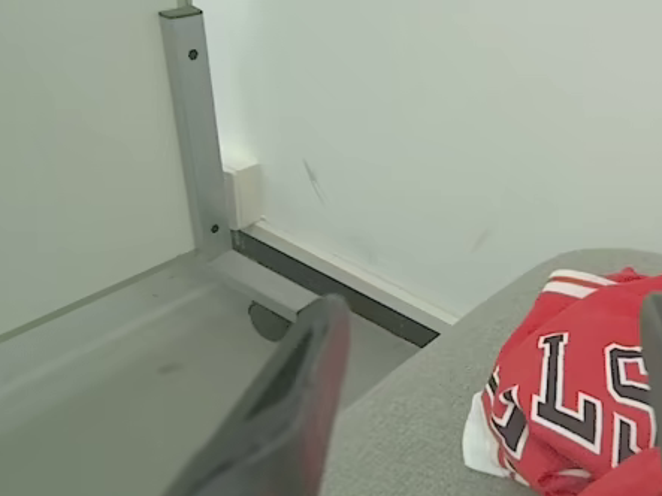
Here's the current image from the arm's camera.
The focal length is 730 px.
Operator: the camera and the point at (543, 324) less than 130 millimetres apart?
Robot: No.
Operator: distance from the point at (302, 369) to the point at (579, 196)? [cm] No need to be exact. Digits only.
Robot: 64
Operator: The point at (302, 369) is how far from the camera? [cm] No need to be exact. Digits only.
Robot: 9
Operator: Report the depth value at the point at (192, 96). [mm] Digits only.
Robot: 894
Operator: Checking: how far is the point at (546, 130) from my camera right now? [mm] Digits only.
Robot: 683
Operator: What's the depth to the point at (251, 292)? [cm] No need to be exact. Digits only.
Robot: 95
